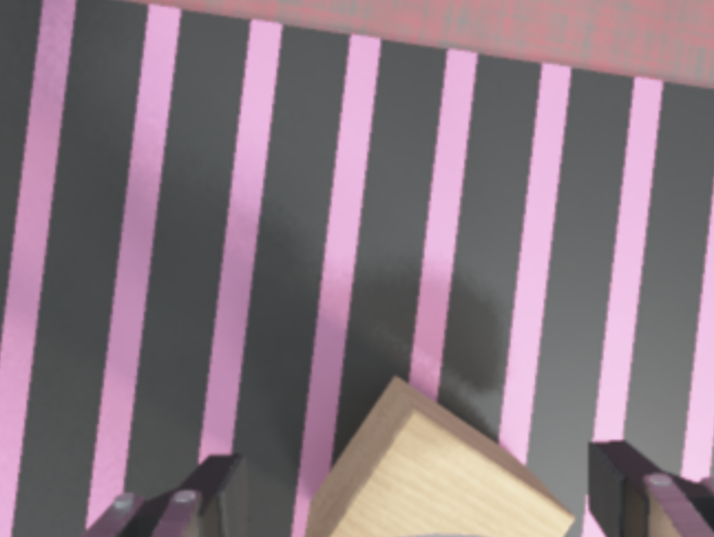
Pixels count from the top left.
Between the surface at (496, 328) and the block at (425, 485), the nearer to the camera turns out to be the block at (425, 485).
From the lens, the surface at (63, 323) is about 8.5 in away.
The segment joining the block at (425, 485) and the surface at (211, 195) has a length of 5.2 in.
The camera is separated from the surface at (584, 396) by 8.6 in.
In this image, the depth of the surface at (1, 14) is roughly 8.7 in.
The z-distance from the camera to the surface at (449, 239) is 8.7 in.
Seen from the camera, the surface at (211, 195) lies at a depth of 8.6 in.
